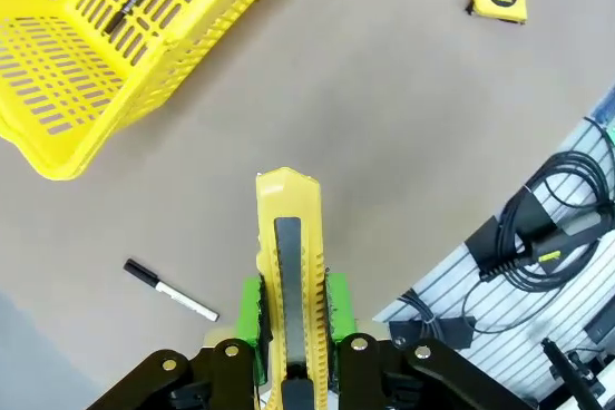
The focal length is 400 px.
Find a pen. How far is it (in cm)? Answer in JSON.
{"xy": [135, 269], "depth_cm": 48.1}
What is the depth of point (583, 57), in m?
0.35
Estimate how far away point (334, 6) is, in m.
0.39
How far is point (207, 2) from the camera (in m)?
0.22
